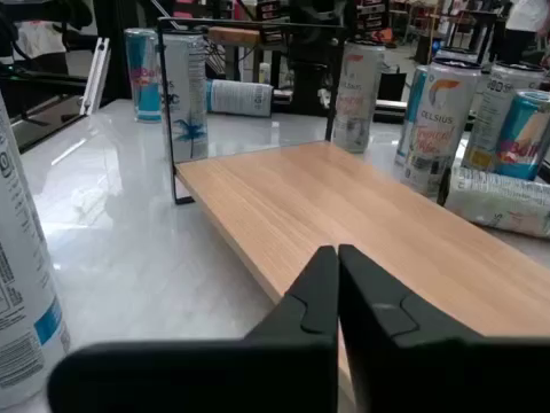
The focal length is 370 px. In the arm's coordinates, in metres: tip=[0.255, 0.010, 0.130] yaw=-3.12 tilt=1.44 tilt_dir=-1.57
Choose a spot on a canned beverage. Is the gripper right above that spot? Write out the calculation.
Canned beverage: pixel (453, 75)
Where the gripper would land: below the picture
Gap right in the picture ≈ 0.156 m
Gap up in the picture ≈ 0.323 m
Picture right, in the arm's axes = (cos(yaw), sin(yaw)) = (cos(-3.12), sin(-3.12)) = (-1.000, -0.022)
Picture up, in the arm's axes = (-sin(yaw), cos(yaw)) = (0.022, -1.000)
Move = gap right · picture right + gap up · picture up = 0.156 · (-1.000, -0.022) + 0.323 · (0.022, -1.000) = (-0.149, -0.326) m
Goal = tip + move = (0.255, 0.010) + (-0.149, -0.326) = (0.106, -0.316) m
Distance to move = √((-0.149)² + (-0.326)²) = 0.358 m
Lined up (within 0.02 m)? 0.358 ≥ 0.02, so no
